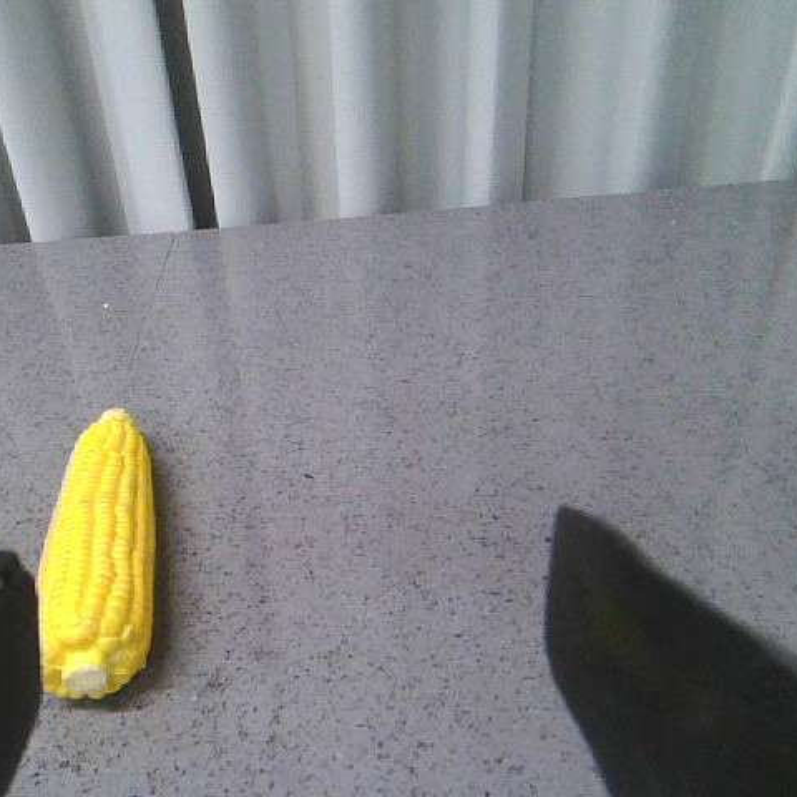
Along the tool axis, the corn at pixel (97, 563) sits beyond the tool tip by 7.6 inches.
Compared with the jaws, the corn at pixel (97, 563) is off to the left.
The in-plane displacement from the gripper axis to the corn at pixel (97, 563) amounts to 3.2 inches to the left and 4.7 inches down.
